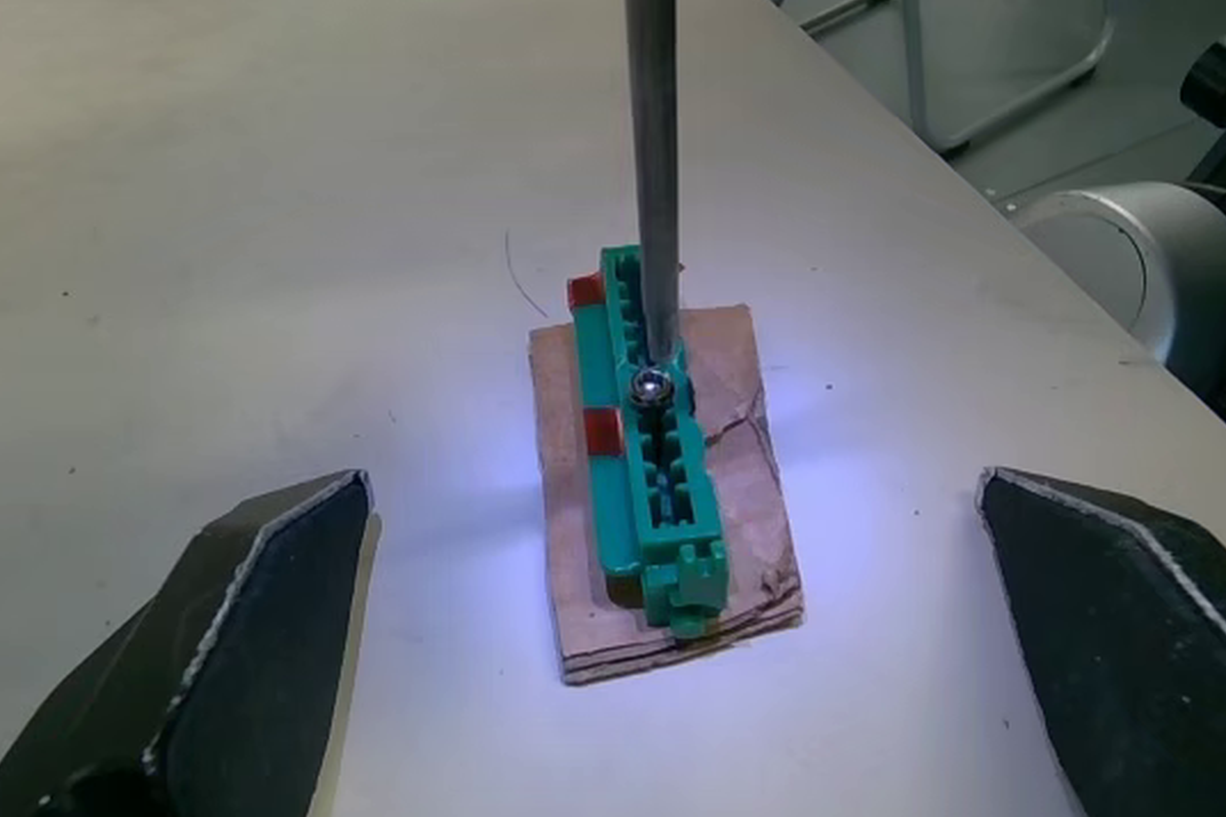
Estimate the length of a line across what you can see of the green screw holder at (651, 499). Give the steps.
Real size ≈ 4.7 cm
Opposite edges: (602, 252), (680, 640)
Size in pixels = sqrt((680 - 602)^2 + (640 - 252)^2) = 396 px
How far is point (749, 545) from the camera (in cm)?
10.1
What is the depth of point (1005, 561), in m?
0.096
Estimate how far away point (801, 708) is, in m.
0.092
